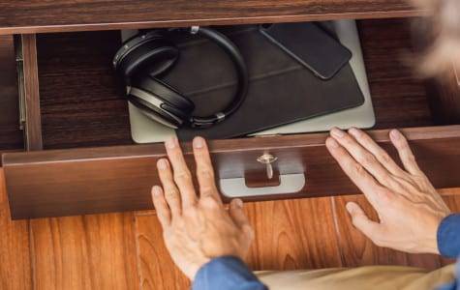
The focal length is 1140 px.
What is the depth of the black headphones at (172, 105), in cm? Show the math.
Edge pixels: (113, 66), (247, 67)
Actual size across the line of sight ≈ 17.5 cm
Size in the image = sqrt((247 - 113)^2 + (67 - 66)^2) = 134 px
Distance = focal length * actual size / size in the image = 1140 * 17.5 / 134 = 148.9 cm
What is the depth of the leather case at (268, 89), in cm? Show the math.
Edge pixels: (172, 85), (347, 54)
Actual size across the line of sight ≈ 24.6 cm
Size in the image = sqrt((347 - 172)^2 + (85 - 54)^2) = 178 px
Distance = focal length * actual size / size in the image = 1140 * 24.6 / 178 = 157.6 cm
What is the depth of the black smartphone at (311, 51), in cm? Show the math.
Edge pixels: (262, 24), (331, 78)
Actual size across the line of sight ≈ 12.3 cm
Size in the image = sqrt((331 - 262)^2 + (78 - 24)^2) = 88 px
Distance = focal length * actual size / size in the image = 1140 * 12.3 / 88 = 159.3 cm
